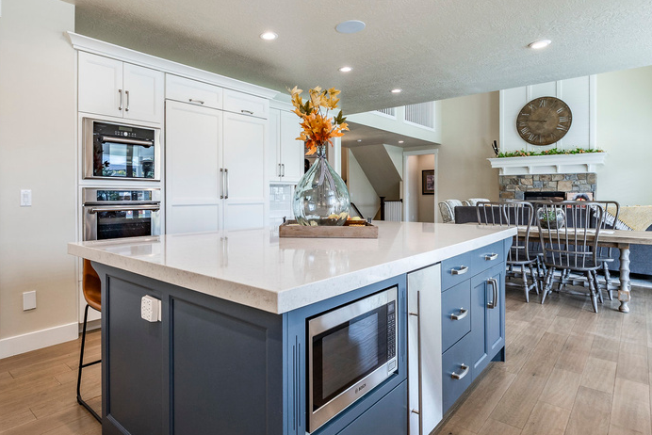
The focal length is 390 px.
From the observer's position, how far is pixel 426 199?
12.2 meters

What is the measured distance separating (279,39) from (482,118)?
773cm

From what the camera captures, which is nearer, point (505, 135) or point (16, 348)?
point (16, 348)

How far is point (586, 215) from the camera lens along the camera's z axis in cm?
390

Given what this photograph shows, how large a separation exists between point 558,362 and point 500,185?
749 centimetres

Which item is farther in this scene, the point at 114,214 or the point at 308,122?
the point at 114,214

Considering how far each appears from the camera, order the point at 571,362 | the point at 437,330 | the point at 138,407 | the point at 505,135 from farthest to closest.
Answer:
the point at 505,135 > the point at 571,362 > the point at 437,330 > the point at 138,407

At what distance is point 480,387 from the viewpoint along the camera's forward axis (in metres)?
2.23

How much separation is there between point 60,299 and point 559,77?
5.51 m

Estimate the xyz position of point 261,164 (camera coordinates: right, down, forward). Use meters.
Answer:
(-0.73, -0.58, 4.13)

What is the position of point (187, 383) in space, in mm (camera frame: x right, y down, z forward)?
(-412, 489, 1091)

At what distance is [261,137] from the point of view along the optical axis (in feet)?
13.5

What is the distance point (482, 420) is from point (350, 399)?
1114 mm

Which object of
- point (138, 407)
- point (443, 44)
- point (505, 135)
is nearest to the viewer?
point (138, 407)

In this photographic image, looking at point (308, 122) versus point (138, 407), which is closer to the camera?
point (138, 407)

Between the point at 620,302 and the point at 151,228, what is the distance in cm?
420

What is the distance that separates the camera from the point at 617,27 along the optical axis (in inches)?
136

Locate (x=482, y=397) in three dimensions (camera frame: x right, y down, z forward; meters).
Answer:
(0.76, 0.91, 2.12)

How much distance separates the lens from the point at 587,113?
8721 mm

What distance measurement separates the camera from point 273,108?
4.47 metres

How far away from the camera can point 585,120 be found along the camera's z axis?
874 centimetres

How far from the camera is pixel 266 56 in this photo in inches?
144

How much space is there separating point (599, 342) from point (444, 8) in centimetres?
260
